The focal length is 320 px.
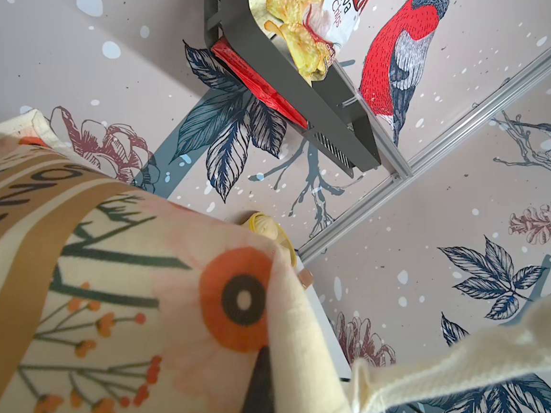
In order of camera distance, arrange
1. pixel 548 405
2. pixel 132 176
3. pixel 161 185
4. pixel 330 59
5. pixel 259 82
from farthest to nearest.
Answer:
pixel 548 405 > pixel 161 185 > pixel 132 176 > pixel 330 59 > pixel 259 82

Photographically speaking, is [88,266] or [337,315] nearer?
[88,266]

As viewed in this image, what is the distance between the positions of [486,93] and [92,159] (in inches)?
38.44

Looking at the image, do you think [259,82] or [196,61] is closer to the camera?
[259,82]

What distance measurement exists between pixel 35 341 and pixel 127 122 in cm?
47.9

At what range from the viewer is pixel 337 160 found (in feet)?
1.79

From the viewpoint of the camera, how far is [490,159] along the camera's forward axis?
0.86m

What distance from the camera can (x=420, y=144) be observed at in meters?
0.93

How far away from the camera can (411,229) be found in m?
0.94

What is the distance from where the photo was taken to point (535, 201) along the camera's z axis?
2.562ft

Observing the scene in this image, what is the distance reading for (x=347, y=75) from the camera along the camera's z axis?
0.57 meters

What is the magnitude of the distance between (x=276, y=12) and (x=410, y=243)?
0.77m

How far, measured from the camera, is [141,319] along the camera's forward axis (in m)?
0.10

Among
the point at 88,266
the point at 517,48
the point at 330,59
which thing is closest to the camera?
the point at 88,266

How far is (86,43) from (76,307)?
42.2cm

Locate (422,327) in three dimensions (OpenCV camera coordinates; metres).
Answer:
(0.388, 0.293, 0.872)

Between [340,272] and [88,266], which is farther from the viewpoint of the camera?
[340,272]

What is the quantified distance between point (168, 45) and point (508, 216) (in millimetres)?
855

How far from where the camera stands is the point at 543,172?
782 millimetres

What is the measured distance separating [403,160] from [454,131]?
0.18 m

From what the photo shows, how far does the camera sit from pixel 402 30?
1.977 feet

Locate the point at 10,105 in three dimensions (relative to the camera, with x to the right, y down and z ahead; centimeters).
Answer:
(-35.7, -12.8, 42.4)

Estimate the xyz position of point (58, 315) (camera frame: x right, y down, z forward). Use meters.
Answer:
(-0.069, 0.032, 0.105)
